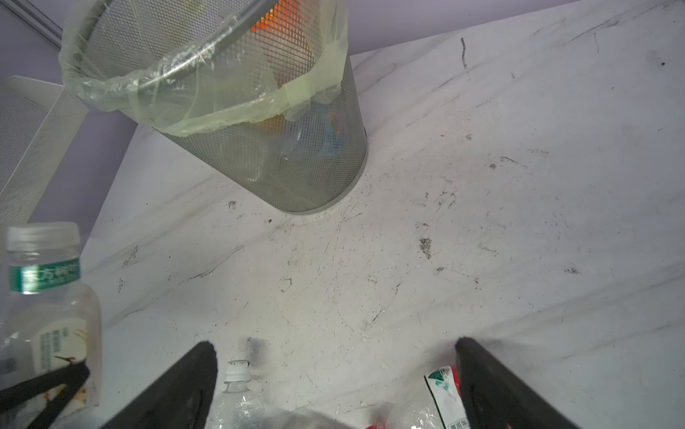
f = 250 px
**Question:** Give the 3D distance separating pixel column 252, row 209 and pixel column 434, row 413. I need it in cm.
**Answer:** 38.3 centimetres or so.

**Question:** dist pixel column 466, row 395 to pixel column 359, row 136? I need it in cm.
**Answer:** It's about 33.1 centimetres.

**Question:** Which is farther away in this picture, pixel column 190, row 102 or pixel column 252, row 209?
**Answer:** My answer is pixel column 252, row 209.

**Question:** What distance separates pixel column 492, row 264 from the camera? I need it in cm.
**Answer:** It's roughly 32.1 centimetres from the lens.

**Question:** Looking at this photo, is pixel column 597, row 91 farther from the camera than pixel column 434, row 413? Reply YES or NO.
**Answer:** YES

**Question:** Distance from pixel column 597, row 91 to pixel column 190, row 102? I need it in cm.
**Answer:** Somewhere around 49.7 centimetres.

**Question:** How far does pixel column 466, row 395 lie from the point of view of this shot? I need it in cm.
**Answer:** About 9.0 centimetres.

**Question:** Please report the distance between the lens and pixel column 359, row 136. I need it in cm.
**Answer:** Close to 37.6 centimetres.

